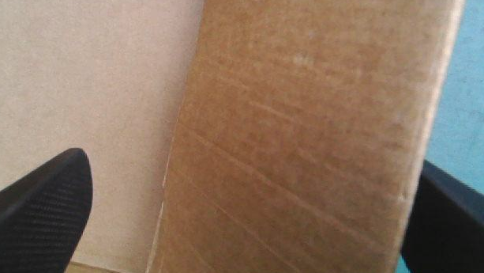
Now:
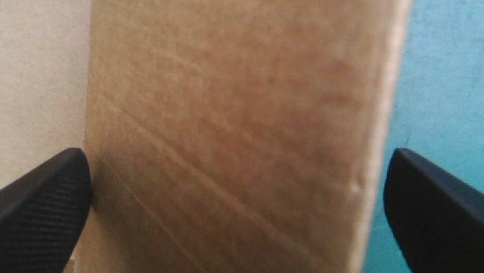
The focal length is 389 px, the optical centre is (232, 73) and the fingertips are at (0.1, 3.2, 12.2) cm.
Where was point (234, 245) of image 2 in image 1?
[311, 238]
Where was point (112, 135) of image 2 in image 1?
[201, 162]
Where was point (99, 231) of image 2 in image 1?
[180, 238]
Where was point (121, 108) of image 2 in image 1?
[214, 143]
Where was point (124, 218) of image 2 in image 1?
[208, 227]
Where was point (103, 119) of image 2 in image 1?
[192, 150]
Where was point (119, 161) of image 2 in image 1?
[207, 183]
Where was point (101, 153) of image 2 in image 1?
[188, 175]
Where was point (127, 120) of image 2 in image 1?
[219, 152]
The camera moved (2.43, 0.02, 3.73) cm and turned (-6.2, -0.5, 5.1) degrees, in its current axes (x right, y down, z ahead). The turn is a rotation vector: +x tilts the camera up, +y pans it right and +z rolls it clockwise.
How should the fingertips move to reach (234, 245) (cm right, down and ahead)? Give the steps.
Same point in image 1: (311, 238)
Lens distortion: small
With the camera's turn undone = (311, 238) rotated by (6.2, 0.5, -5.1) degrees = (324, 183)
Parallax in x = 324 - 234 = 90 px
Pixels from centre = 324 - 232 = 92 px
Depth = (focal length * move right - pixels from centre * move ahead) / parallax = (389 * 2.43 - 92 * 3.73) / 90 = (945.27 - 343.16) / 90 = 602.11 / 90 = 6.7 cm
Right of the camera = (x - centre x) * depth / focal length = (234 - 232) * 6.7 / 389 = 0.0 cm
Down from the camera = (y - centre y) * depth / focal length = (245 - 73) * 6.7 / 389 = 3.0 cm
Offset = (right, down, depth) - fingertips = (0.0, 3.0, 6.7) - (0.1, 3.2, 12.2) = (-0.1, -0.2, -5.5) cm
If I closed now, would that point be between the fingertips? no
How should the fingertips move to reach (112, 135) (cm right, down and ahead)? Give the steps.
Same point in image 1: (201, 162)
Lens distortion: small
With the camera's turn undone = (201, 162) rotated by (6.2, 0.5, -5.1) degrees = (211, 121)
Parallax in x = 211 - 112 = 99 px
Pixels from centre = 211 - 232 = -21 px
Depth = (focal length * move right - pixels from centre * move ahead) / parallax = (389 * 2.43 - (-21) * 3.73) / 99 = (945.27 - (-78.33)) / 99 = 1023.6 / 99 = 10.3 cm
Right of the camera = (x - centre x) * depth / focal length = (112 - 232) * 10.3 / 389 = -3.2 cm
Down from the camera = (y - centre y) * depth / focal length = (135 - 73) * 10.3 / 389 = 1.6 cm
Offset = (right, down, depth) - fingertips = (-3.2, 1.6, 10.3) - (0.1, 3.2, 12.2) = (-3.3, -1.6, -1.9) cm
If I closed now, would that point be between the fingertips? no
